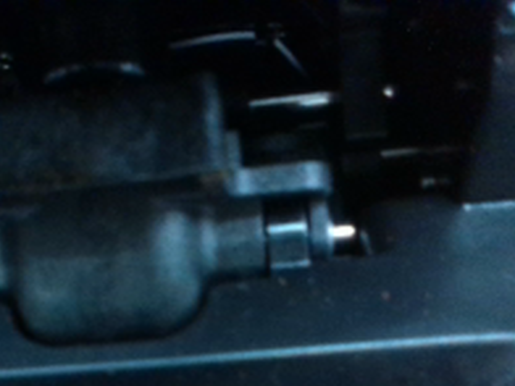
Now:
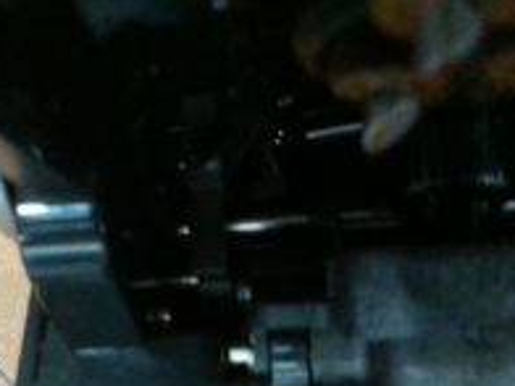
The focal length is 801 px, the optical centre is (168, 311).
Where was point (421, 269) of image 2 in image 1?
out of view
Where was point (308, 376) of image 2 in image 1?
out of view
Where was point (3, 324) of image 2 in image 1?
out of view
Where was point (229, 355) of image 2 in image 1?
out of view
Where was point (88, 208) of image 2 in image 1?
out of view
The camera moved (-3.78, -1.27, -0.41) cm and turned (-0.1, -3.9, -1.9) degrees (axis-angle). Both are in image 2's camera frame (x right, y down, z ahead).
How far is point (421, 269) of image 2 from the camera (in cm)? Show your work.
In image 1: out of view, so can't triangulate
Depth by eye ≈ 7.5 cm
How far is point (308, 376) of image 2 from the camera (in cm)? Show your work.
In image 1: out of view, so can't triangulate
Depth by eye ≈ 10.4 cm
